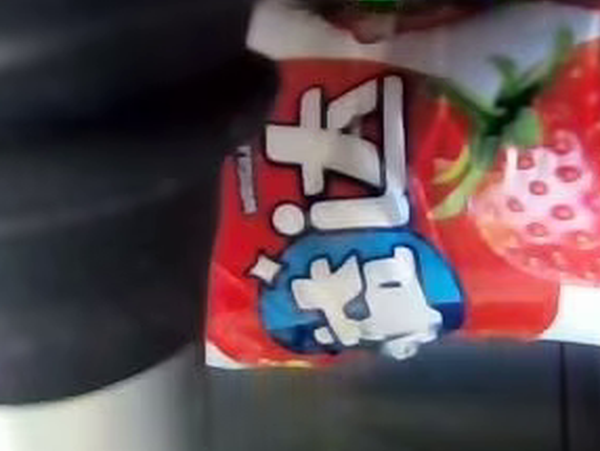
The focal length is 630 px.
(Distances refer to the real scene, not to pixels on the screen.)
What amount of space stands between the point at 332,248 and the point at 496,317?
29 millimetres

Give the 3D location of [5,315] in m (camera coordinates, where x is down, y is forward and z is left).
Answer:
(0.009, 0.065, 0.030)

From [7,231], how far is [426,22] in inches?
2.73

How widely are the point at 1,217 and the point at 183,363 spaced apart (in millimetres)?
28

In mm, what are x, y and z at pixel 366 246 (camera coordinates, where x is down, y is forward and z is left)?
(3, 101, -11)

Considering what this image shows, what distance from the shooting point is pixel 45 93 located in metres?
0.055

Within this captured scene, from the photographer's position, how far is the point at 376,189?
0.095 metres

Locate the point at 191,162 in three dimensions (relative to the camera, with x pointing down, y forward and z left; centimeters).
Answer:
(-0.6, 6.4, 1.1)

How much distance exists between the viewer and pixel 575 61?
0.300ft

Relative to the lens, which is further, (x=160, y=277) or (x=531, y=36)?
(x=531, y=36)

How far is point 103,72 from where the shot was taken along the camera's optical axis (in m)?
0.056

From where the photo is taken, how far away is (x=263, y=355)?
11.3 cm

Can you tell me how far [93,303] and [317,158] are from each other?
0.045 m

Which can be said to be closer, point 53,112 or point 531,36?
point 53,112

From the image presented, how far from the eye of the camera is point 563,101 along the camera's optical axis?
0.092m

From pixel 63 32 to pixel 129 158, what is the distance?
1.2cm

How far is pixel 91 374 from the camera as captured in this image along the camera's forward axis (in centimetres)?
7.0

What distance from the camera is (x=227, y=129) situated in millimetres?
66

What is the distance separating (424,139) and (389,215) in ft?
0.042

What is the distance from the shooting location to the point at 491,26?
96 millimetres
